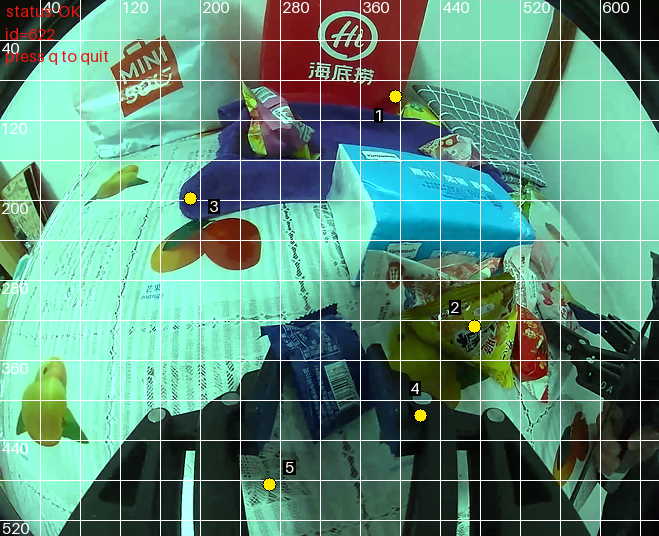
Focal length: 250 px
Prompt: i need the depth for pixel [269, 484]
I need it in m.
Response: 0.085

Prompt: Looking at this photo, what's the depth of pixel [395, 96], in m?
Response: 0.309

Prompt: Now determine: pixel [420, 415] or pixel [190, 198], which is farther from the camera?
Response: pixel [190, 198]

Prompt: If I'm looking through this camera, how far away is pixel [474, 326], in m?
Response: 0.111

